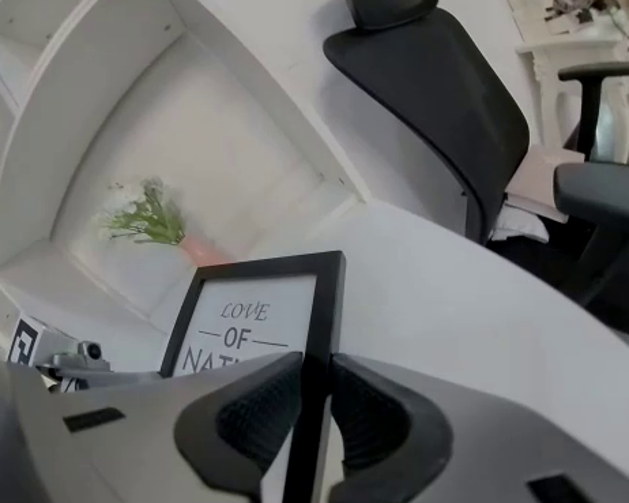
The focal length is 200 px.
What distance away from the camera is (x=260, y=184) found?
48.3 cm

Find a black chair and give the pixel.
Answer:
[433,62]

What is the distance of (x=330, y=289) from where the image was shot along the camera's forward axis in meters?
0.12

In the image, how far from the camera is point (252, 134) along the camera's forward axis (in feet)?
1.42

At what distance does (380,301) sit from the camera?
0.556ft

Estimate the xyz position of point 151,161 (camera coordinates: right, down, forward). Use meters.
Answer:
(-0.387, -0.215, 0.400)

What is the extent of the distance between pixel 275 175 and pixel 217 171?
0.14 metres

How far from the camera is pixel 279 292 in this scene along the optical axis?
0.13m

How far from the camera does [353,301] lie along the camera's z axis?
0.19 m

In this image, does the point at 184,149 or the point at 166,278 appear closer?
the point at 184,149

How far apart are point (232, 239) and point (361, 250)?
1.273 ft

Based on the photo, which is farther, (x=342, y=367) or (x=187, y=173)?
(x=187, y=173)

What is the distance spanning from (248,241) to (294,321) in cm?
44.0

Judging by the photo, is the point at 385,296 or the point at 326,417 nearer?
the point at 326,417

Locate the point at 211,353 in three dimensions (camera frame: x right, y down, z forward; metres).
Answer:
(-0.075, 0.073, 0.132)

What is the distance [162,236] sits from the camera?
0.34 m

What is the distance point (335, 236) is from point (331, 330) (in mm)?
195

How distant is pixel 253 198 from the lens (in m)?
0.49
